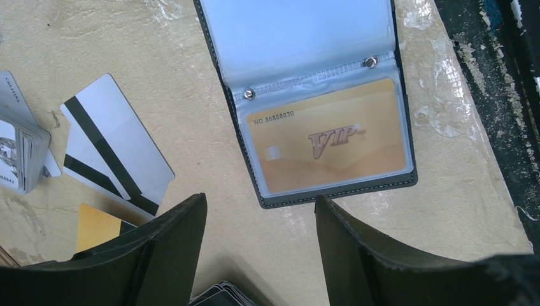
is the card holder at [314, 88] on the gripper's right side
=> yes
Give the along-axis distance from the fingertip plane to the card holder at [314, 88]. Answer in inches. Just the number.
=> 2
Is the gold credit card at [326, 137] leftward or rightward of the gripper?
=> right
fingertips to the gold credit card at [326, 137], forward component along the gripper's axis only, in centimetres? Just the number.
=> 4
